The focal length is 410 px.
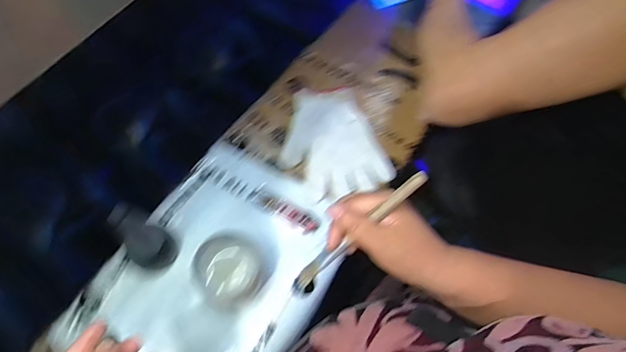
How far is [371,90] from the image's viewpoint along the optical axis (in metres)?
0.695

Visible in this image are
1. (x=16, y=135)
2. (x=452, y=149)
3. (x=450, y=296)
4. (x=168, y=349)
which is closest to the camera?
(x=450, y=296)

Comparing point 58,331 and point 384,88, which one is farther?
point 384,88

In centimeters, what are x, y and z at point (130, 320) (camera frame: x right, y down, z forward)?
(-22.4, 17.7, 50.2)

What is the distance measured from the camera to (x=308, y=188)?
1.947ft

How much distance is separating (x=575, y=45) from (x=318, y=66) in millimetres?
363

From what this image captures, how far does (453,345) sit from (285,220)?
31.0 centimetres

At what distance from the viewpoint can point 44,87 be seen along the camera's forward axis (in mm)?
611

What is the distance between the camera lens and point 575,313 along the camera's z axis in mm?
367

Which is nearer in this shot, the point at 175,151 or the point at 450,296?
the point at 450,296

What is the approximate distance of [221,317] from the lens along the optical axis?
1.683ft

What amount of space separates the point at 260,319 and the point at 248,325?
0.054 ft

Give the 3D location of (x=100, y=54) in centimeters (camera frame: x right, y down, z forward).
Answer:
(-33.5, -19.2, 63.7)

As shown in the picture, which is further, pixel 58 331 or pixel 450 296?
pixel 58 331

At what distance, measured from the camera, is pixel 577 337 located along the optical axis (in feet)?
0.898

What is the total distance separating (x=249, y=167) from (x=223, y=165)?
0.038 m

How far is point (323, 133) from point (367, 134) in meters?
0.068

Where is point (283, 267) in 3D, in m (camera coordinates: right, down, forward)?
(-0.039, 0.120, 0.543)

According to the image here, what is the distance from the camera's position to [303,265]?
1.777 feet

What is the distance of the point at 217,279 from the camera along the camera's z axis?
0.511 meters

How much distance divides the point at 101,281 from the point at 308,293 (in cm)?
26.9

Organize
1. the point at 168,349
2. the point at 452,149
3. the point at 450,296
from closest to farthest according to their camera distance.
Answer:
the point at 450,296
the point at 168,349
the point at 452,149

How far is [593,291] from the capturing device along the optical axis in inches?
15.11
